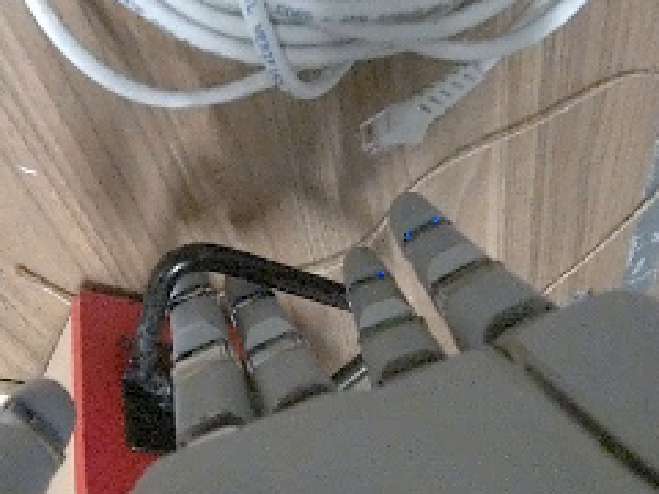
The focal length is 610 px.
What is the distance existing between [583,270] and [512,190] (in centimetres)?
7.8

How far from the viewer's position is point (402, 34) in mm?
165

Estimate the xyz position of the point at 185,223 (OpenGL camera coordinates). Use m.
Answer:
(-0.057, 0.008, -0.231)

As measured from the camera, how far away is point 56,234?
8.50 inches

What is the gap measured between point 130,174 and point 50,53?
48 millimetres

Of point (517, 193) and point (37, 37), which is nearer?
point (37, 37)

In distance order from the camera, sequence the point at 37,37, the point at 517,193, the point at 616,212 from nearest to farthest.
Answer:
the point at 37,37
the point at 517,193
the point at 616,212

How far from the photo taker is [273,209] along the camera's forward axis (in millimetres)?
241

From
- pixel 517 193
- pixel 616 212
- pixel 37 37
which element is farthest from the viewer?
pixel 616 212

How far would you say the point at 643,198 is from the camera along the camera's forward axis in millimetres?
306

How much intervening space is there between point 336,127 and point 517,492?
174mm

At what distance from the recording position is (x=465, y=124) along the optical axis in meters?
0.244

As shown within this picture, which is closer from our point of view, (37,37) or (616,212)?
(37,37)

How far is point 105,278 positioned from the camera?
9.32 inches

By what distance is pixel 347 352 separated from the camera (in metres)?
0.303

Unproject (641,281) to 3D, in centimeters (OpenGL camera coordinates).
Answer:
(15.8, -1.7, -35.0)

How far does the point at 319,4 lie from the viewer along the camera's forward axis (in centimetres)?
15.4

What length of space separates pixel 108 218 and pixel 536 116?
0.169m

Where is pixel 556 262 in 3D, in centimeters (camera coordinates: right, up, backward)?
(10.6, -0.7, -31.7)

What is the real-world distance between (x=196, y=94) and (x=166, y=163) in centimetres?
4.4

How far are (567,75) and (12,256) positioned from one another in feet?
0.714

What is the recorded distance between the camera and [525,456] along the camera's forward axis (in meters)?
0.067
